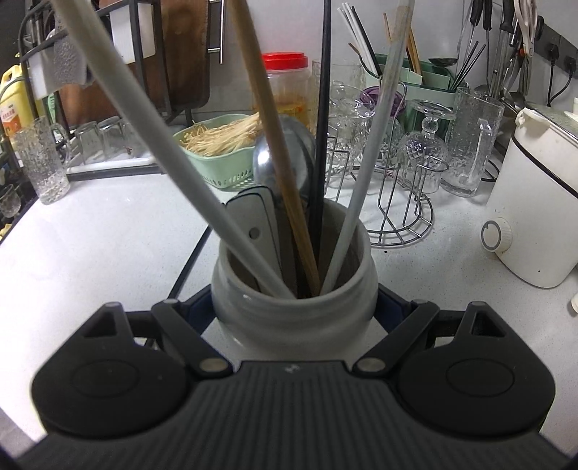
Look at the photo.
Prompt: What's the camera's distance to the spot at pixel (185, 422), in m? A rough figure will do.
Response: 0.04 metres from the camera.

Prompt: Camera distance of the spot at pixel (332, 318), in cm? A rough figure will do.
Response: Maybe 9 centimetres.

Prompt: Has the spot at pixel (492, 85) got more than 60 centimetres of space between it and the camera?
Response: no

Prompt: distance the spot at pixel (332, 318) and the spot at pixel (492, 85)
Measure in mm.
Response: ~533 millimetres

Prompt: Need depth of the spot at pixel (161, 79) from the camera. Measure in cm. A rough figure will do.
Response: That's 37 centimetres.

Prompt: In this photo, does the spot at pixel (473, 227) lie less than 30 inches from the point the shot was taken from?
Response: yes

